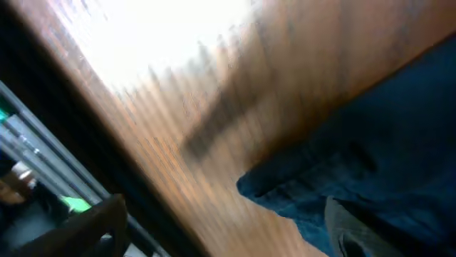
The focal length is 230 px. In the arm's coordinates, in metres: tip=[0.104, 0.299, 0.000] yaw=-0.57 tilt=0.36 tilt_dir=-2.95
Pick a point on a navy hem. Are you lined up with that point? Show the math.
Navy hem: pixel (279, 187)
Spot straight below the gripper: (235, 180)
Error right in the image ~ 0.020 m
Error up in the image ~ 0.007 m, after correcting for the viewing angle (in raw pixels, the point is below the landing spot)
Image right, in the arm's axes = (cos(yaw), sin(yaw)) = (cos(-0.57), sin(-0.57)) = (0.842, -0.540)
Image up, in the arm's axes = (-sin(yaw), cos(yaw)) = (0.540, 0.842)
Move = error right * image right + error up * image up = 0.020 * (0.842, -0.540) + 0.007 * (0.540, 0.842) = (0.021, -0.005) m
Target = tip + move = (0.104, 0.299) + (0.021, -0.005) = (0.125, 0.294) m
Length of the move = sqrt(0.021**2 + (-0.005)**2) = 0.022 m
Lined up (within 0.02 m)? 0.022 >= 0.02, so no
